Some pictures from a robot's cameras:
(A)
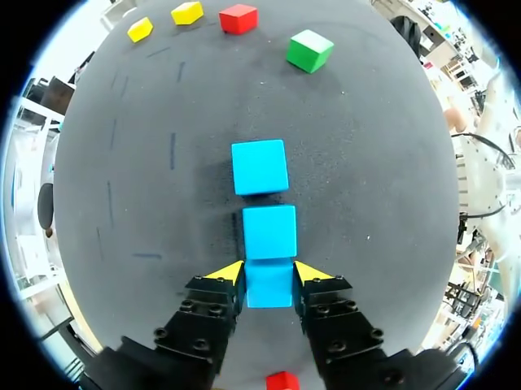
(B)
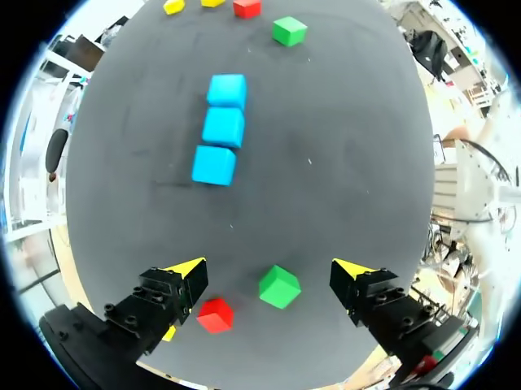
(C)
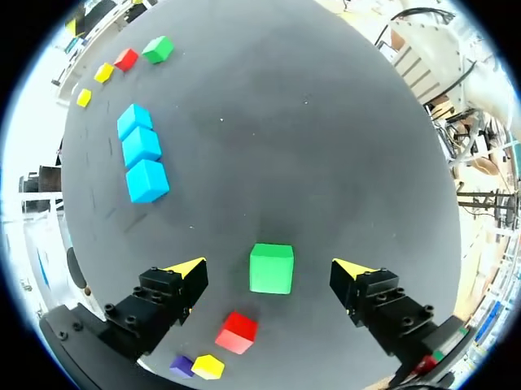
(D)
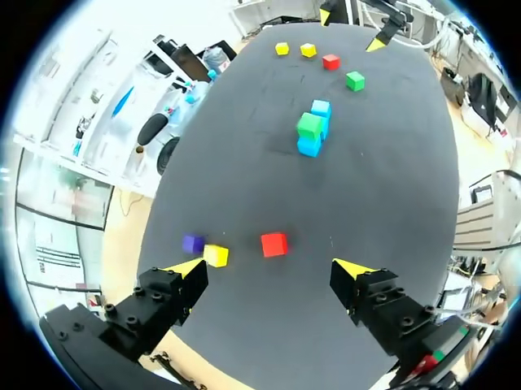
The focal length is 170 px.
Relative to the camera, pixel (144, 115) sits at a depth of 1009 millimeters.
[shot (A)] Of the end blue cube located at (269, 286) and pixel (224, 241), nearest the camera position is the end blue cube located at (269, 286).
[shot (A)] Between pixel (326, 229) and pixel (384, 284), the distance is 99 millimeters.
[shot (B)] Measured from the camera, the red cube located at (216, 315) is 147 millimeters away.
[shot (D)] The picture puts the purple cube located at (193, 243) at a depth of 288 millimeters.
